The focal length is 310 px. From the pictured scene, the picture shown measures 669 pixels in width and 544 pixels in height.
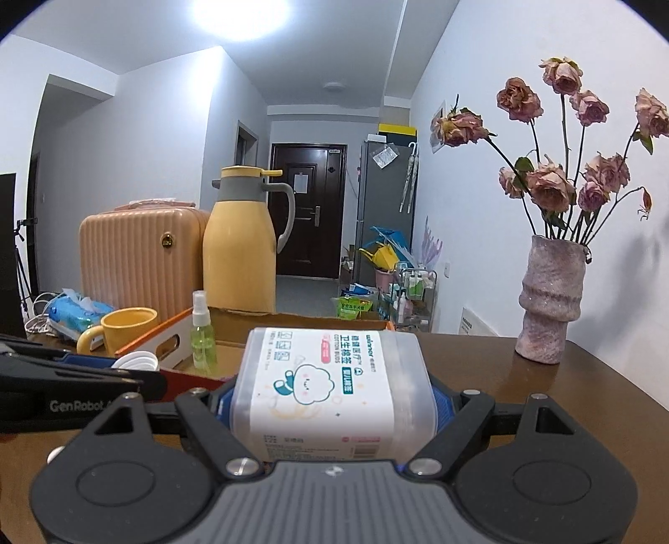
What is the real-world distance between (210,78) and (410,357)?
322.7 centimetres

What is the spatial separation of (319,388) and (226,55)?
11.703 feet

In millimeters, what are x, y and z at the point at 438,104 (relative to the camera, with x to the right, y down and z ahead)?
(792, -1523, 1956)

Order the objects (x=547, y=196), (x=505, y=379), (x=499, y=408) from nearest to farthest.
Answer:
1. (x=499, y=408)
2. (x=547, y=196)
3. (x=505, y=379)

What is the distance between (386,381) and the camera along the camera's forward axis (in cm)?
11.4

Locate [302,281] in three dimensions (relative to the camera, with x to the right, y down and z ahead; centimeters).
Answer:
(-49.0, -31.1, 463.5)

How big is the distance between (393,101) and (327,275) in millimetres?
2681

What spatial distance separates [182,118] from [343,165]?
8.504ft

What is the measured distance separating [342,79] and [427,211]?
2.13m

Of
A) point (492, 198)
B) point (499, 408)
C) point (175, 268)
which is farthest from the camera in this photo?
point (492, 198)

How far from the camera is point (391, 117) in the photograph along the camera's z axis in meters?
3.26

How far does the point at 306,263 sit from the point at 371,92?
8.810 feet

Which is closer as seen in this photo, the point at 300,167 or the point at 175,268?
the point at 175,268

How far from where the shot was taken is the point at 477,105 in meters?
1.25

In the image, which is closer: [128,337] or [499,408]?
[499,408]

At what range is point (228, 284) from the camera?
1.686ft

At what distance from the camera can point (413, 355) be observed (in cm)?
12.6

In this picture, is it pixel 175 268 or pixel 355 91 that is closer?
pixel 175 268

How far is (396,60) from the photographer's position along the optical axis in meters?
2.24

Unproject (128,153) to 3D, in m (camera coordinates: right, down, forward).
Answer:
(-2.124, -1.521, 2.397)

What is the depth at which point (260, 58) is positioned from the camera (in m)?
2.50

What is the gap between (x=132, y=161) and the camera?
7.935ft

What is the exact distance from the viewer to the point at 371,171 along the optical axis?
2.85 metres
